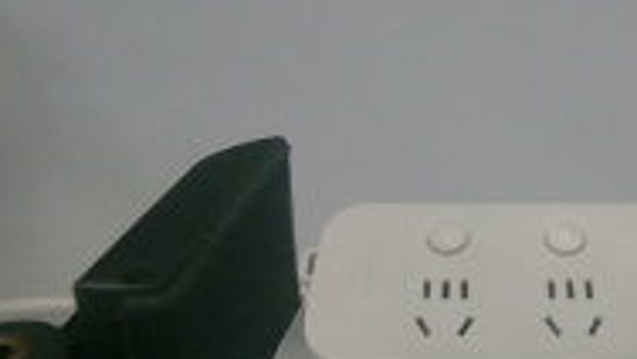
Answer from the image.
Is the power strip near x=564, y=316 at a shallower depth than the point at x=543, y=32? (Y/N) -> Y.
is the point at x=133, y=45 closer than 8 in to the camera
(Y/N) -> N.
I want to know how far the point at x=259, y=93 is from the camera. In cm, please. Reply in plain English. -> Seen from the camera, the point at x=259, y=93 lies at a depth of 38.2 cm.
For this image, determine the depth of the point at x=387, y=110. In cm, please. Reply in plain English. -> From where the picture was taken, the point at x=387, y=110 is about 36.1 cm away.
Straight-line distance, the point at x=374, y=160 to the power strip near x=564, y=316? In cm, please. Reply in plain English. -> The direct distance between the point at x=374, y=160 and the power strip near x=564, y=316 works out to 13.0 cm.
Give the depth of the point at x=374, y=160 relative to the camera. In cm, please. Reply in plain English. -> The distance from the camera to the point at x=374, y=160 is 33.8 cm.
